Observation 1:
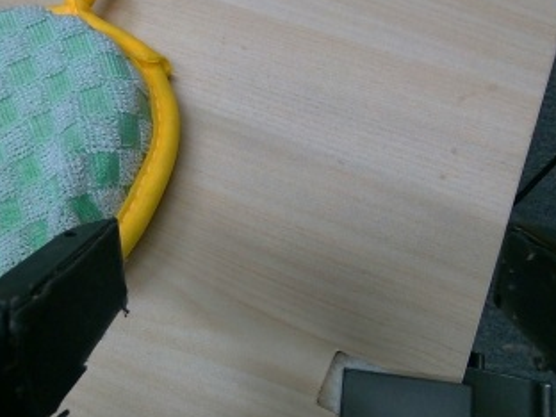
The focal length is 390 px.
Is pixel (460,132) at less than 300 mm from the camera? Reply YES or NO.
YES

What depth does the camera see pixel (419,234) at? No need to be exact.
Approx. 148 mm

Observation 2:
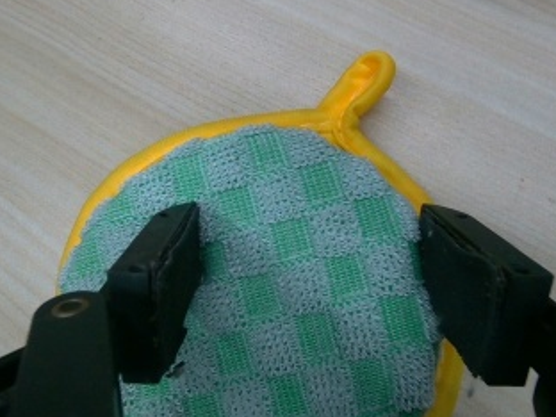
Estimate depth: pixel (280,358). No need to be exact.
Approx. 92 mm

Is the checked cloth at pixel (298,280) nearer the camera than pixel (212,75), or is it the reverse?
The checked cloth at pixel (298,280)

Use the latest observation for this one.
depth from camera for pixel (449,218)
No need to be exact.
Approx. 82 mm

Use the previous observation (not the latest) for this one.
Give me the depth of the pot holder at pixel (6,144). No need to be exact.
Approx. 131 mm

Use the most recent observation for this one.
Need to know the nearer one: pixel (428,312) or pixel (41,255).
Pixel (428,312)

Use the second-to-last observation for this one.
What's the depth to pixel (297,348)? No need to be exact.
Approx. 142 mm

